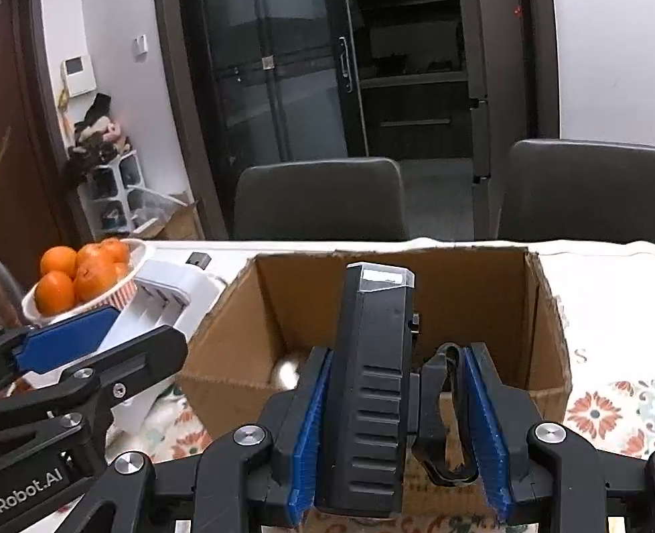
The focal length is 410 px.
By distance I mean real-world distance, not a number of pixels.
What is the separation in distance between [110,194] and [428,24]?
105.20 inches

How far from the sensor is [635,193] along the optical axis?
0.600 m

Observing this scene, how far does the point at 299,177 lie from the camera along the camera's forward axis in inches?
30.87

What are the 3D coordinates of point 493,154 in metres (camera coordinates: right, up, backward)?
(0.653, 0.447, -1.503)

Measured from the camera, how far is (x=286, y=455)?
0.244 ft

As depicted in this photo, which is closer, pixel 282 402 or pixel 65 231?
pixel 282 402

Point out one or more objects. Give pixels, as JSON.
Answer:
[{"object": "cardboard box", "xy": [548, 359]}]

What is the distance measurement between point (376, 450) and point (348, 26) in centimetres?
153.4

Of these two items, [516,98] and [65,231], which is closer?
[516,98]

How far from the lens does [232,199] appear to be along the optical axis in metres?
1.932

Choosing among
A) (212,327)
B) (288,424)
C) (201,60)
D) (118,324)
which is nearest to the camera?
(288,424)

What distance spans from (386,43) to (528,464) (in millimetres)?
3570

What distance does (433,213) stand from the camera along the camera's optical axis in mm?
2418

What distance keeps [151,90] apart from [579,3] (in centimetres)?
175.8

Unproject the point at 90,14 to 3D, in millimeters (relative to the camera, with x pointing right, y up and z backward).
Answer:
(-1285, 1238, -1573)

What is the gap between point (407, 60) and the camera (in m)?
3.073

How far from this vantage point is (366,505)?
8.2cm

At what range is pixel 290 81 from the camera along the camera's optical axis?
153.4 cm
